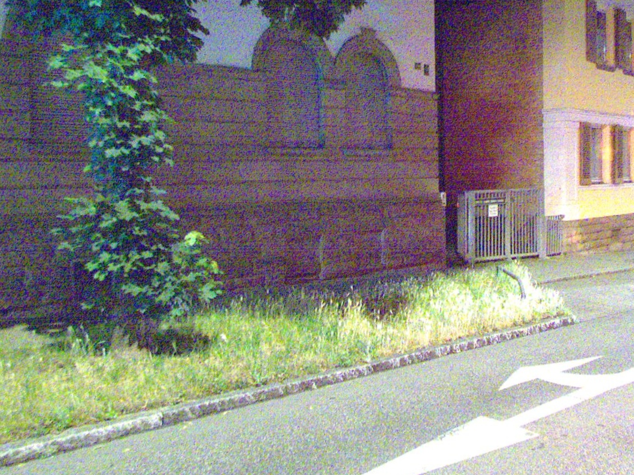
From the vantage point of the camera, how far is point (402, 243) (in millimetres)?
10735

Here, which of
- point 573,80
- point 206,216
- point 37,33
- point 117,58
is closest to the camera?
point 117,58

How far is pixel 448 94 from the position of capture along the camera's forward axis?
668 inches

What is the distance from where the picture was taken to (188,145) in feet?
26.8

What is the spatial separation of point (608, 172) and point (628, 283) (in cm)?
628

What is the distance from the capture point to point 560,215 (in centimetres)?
1442

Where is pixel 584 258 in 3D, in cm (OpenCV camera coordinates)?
(629, 46, 1372)

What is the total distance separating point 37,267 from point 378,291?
4.14 meters

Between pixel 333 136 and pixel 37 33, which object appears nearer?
pixel 37 33

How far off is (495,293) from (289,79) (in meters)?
4.56

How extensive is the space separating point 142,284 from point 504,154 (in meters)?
12.8

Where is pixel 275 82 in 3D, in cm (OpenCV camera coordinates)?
(-63, -233, 916)

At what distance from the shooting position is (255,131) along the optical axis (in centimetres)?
881

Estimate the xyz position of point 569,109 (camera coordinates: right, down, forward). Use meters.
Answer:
(6.18, -3.02, 14.12)

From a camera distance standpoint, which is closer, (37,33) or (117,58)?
(117,58)

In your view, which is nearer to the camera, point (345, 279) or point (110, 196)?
point (110, 196)

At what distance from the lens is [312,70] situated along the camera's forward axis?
959 centimetres

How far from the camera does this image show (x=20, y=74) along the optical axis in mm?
6879

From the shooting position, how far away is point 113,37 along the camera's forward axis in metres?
4.71

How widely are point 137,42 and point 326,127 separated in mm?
5108

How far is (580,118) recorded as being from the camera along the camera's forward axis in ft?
47.3

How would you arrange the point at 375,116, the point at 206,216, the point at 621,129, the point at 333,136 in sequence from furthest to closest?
the point at 621,129 → the point at 375,116 → the point at 333,136 → the point at 206,216

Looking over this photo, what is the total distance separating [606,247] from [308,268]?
9874mm
